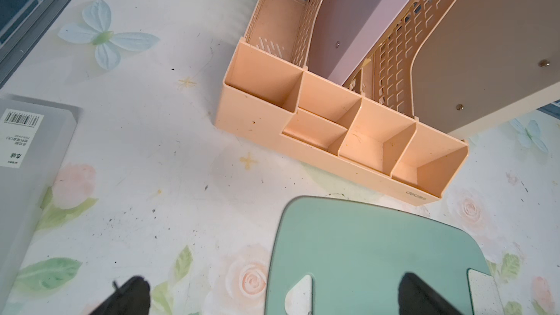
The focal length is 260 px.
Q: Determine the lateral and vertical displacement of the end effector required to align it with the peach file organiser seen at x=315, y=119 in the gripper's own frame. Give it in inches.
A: right: 2.1 inches, down: 1.8 inches
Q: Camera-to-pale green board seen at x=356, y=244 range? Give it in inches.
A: 13.4 inches
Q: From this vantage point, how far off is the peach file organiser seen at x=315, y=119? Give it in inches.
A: 12.8 inches
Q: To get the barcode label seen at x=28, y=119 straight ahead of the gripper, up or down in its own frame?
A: down
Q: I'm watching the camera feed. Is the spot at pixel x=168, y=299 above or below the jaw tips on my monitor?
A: below
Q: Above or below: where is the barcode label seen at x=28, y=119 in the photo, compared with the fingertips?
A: above
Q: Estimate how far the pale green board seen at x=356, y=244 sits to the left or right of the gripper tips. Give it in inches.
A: right: 4.3 inches
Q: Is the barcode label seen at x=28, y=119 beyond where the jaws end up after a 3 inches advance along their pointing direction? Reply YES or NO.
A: YES
